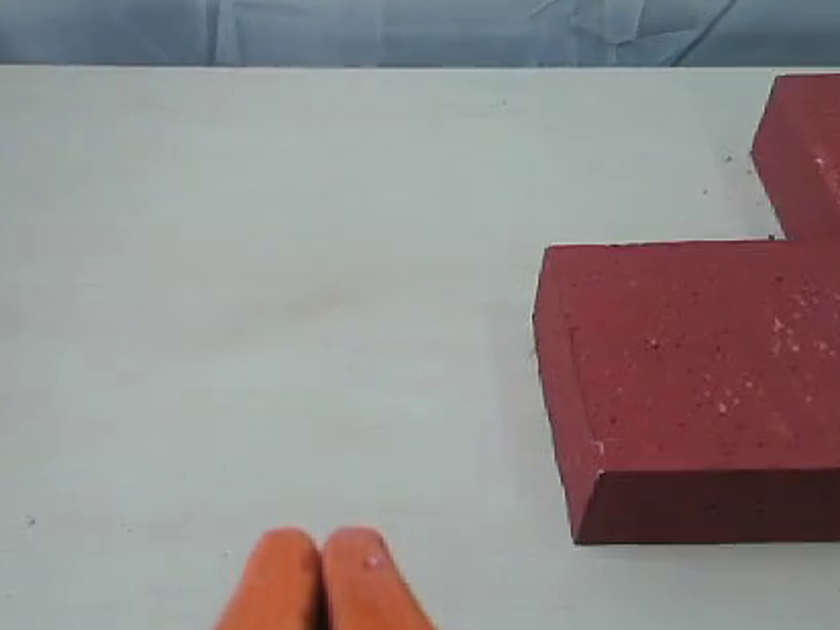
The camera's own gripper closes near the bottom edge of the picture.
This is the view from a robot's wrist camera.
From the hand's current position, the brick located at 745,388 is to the right.
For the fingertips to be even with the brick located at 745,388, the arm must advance 9.5 in.
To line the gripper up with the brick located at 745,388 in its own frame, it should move 6.3 in to the right and 2.9 in down.
